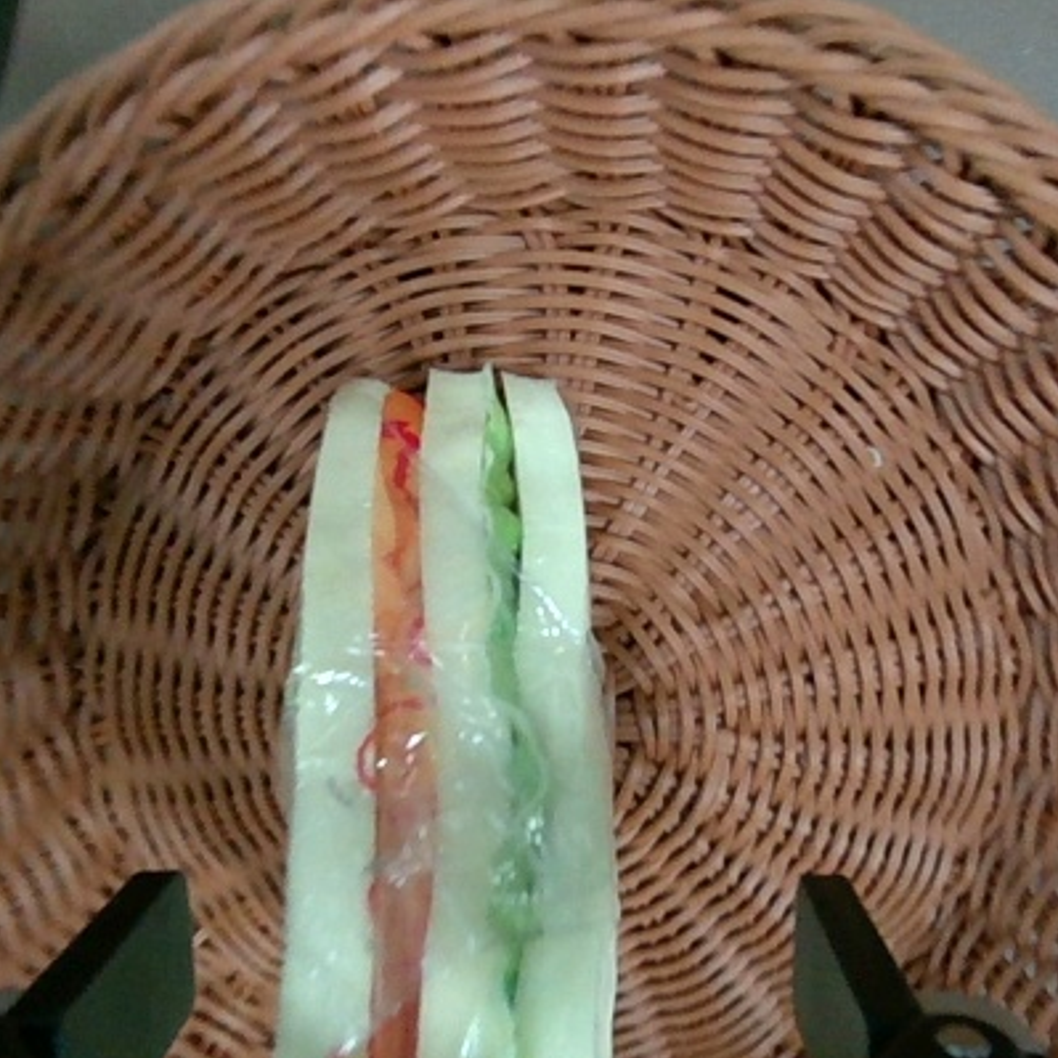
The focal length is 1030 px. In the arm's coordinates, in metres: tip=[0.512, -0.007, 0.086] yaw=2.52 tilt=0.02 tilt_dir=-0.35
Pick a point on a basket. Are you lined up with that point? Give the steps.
Basket: pixel (916, 441)
Going straight down, the gripper lands at: (501, 889)
Offset right in the picture ≈ 0.085 m
Offset up in the picture ≈ 0.067 m
Picture right, in the arm's axes = (cos(yaw), sin(yaw)) = (cos(2.52), sin(2.52)) = (-0.813, 0.582)
Picture up, in the arm's axes = (-sin(yaw), cos(yaw)) = (-0.582, -0.813)
Move = offset right · picture right + offset up · picture up = 0.085 · (-0.813, 0.582) + 0.067 · (-0.582, -0.813) = (-0.108, -0.005) m
Target = tip + move = (0.512, -0.007) + (-0.108, -0.005) = (0.404, -0.012) m
Length of the move = √((-0.108)² + (-0.005)²) = 0.108 m
Lined up (within 0.02 m)? 0.108 ≥ 0.02, so no
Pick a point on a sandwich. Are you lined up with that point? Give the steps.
Sandwich: pixel (438, 786)
Going straight down, the gripper lands at: (501, 889)
Offset right in the picture ≈ -0.008 m
Offset up in the picture ≈ 0.019 m
Picture right, in the arm's axes = (cos(yaw), sin(yaw)) = (cos(2.52), sin(2.52)) = (-0.813, 0.582)
Picture up, in the arm's axes = (-sin(yaw), cos(yaw)) = (-0.582, -0.813)
Move = offset right · picture right + offset up · picture up = -0.008 · (-0.813, 0.582) + 0.019 · (-0.582, -0.813) = (-0.005, -0.020) m
Target = tip + move = (0.512, -0.007) + (-0.005, -0.020) = (0.507, -0.027) m
Length of the move = √((-0.005)² + (-0.020)²) = 0.021 m
Lined up (within 0.02 m)? 0.021 ≥ 0.02, so no
